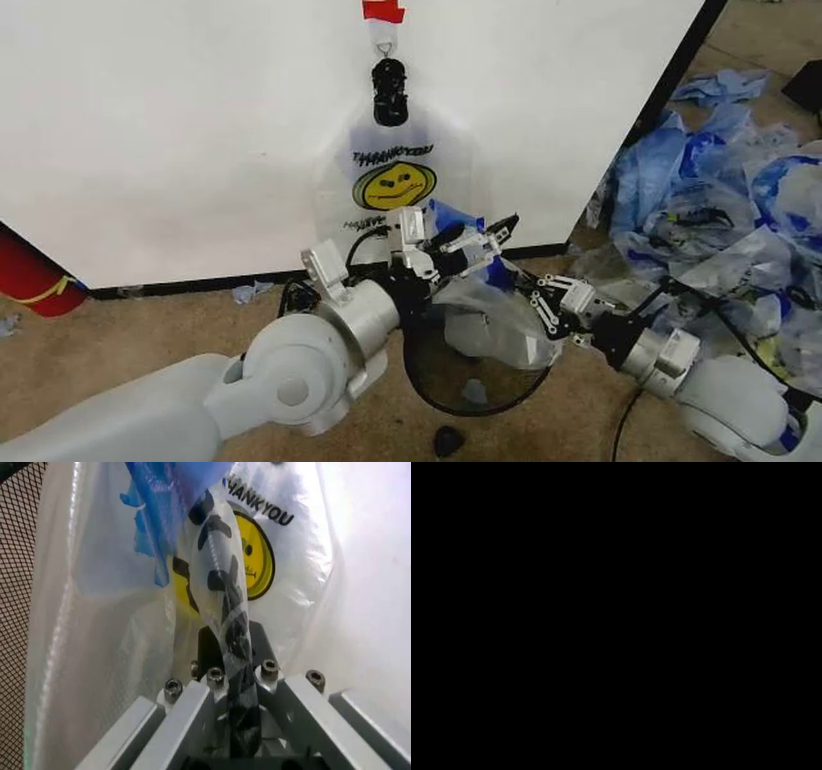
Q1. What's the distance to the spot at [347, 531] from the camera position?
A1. 31.9 cm.

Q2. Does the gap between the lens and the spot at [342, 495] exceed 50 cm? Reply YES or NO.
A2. NO.

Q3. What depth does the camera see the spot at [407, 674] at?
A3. 30.3 cm.

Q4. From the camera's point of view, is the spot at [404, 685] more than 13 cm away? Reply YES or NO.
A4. YES.

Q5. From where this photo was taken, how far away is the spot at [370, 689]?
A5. 33.4 cm.

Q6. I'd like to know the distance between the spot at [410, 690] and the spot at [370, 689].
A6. 4.6 cm.

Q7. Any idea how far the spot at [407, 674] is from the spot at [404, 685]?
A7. 1.3 cm.

